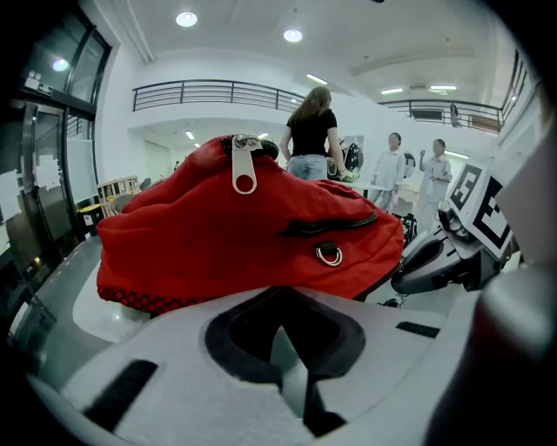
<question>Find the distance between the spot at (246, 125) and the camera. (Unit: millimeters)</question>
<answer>About 3907 millimeters</answer>
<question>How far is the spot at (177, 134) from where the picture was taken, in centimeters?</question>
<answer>About 368 centimeters</answer>
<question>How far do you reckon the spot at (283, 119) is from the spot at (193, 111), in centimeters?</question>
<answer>About 282 centimeters</answer>
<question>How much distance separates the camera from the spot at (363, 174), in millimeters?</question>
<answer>About 2937 millimeters</answer>
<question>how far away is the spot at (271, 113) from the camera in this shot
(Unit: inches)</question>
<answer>About 140 inches</answer>
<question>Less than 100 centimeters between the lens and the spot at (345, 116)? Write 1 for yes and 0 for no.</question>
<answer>0</answer>
